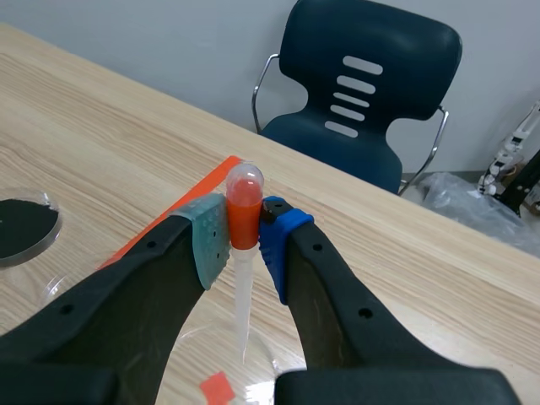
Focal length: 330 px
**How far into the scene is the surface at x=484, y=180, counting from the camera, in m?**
I'd estimate 1.566 m.

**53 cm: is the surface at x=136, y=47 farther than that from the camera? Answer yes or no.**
yes

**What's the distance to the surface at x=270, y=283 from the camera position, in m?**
Estimated at 0.306 m.

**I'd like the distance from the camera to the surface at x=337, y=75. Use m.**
Around 0.924 m.

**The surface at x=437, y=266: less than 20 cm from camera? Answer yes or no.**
no

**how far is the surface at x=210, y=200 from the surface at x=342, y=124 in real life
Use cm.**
It comes to 100.2 cm.

